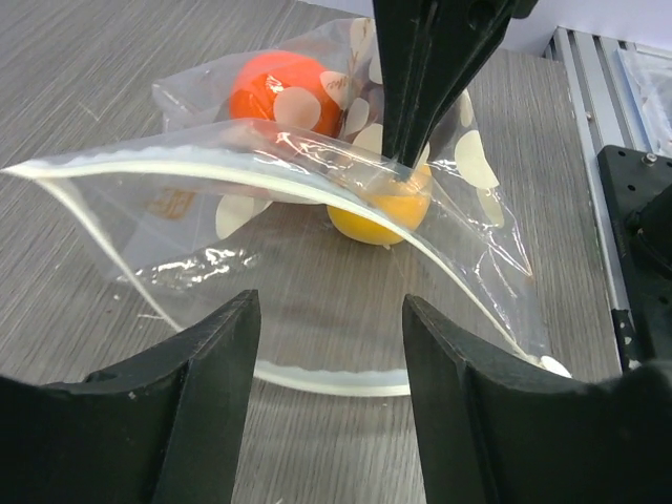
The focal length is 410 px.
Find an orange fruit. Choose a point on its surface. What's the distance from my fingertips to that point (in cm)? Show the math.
Where the fingertips would meet: at (330, 300), depth ≈ 14.9 cm
Orange fruit: at (278, 86), depth ≈ 24.6 cm
Ahead = object depth - fingertip depth = 24.6 - 14.9 = 9.7 cm
Right of the fingertips ≈ -3.2 cm
Down from the fingertips ≈ -11.7 cm
Straight-line distance = √(ahead² + right² + down²) = √(9.7² + (-3.2)² + (-11.7)²) = 15.5 cm
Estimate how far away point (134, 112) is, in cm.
31.2
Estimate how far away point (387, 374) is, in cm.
22.1
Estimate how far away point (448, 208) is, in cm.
19.4
